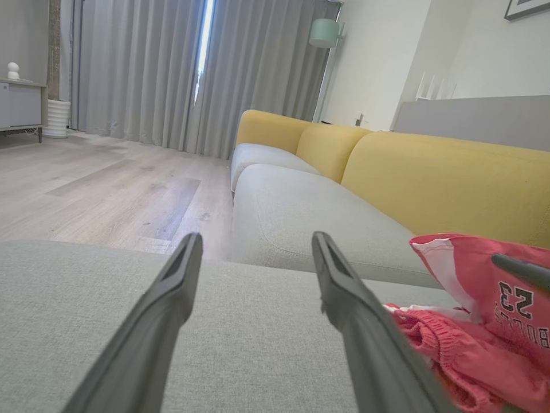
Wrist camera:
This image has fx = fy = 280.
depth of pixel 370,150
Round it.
It's 147 centimetres away.
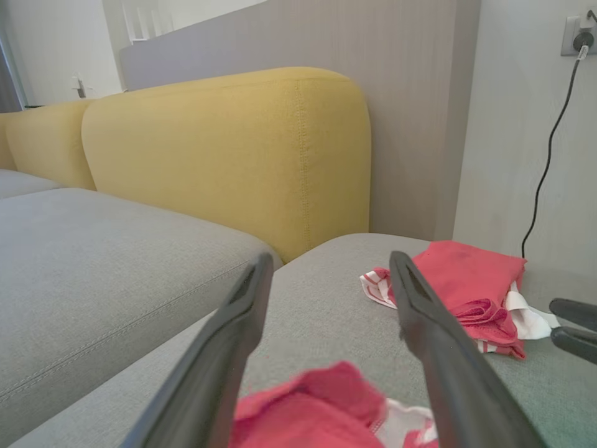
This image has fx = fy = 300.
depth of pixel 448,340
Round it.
It's 7 centimetres away.
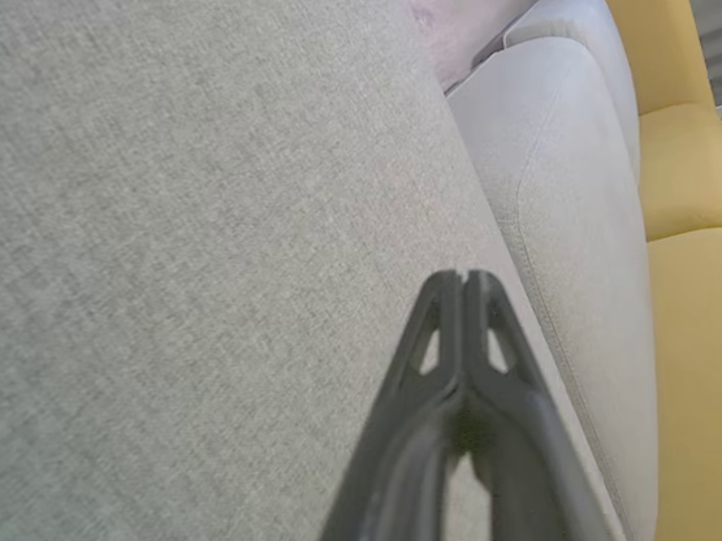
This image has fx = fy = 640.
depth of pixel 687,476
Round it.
It's 92 centimetres away.
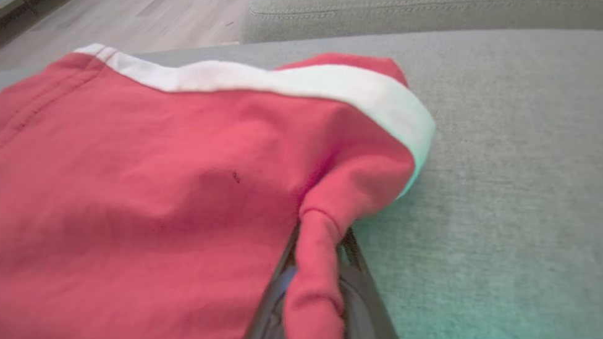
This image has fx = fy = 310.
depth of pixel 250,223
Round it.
It's 10 centimetres away.
